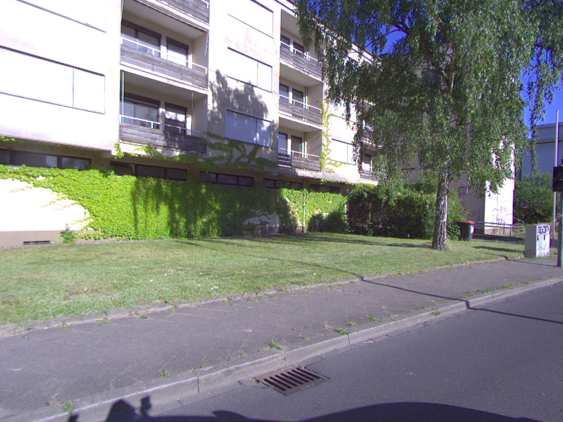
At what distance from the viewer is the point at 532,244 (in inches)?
500

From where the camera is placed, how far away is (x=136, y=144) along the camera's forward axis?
12992mm

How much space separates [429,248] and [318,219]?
11.8 m

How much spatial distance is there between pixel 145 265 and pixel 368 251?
6917 mm

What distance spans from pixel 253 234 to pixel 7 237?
33.3 feet

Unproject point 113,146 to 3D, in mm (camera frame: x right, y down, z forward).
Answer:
(-6098, -2242, 12327)

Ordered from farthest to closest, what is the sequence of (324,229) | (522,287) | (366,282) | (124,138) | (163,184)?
(324,229), (163,184), (124,138), (522,287), (366,282)

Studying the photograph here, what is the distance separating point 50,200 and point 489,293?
13426mm

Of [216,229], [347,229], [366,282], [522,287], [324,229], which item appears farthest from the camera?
[324,229]

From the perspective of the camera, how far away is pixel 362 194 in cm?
1987

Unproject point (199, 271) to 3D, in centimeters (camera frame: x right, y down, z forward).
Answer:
(-170, 120, 707)

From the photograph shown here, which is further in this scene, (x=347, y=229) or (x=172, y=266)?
(x=347, y=229)

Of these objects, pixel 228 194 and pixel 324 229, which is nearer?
pixel 228 194

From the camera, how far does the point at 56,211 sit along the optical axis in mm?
12181

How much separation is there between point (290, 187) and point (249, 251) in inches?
454

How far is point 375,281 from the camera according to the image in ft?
24.4

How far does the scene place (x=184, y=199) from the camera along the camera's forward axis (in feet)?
52.2

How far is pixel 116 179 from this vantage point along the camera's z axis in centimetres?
1363

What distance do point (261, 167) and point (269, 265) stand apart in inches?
413

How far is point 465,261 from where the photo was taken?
1041 centimetres

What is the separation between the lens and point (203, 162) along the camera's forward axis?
49.7 ft

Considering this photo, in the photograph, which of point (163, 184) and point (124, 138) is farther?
point (163, 184)

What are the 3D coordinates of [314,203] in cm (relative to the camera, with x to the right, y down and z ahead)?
(221, -51, 2317)
